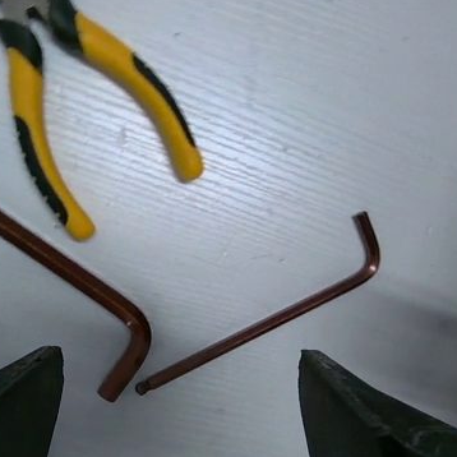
With the camera turning leftward, would whatever is at the centre of the current view leave the shot later or earlier than the pliers located at (73, 29)?
earlier
Would shoving the pliers located at (73, 29) rightward bring it closer to the middle of the picture?
yes
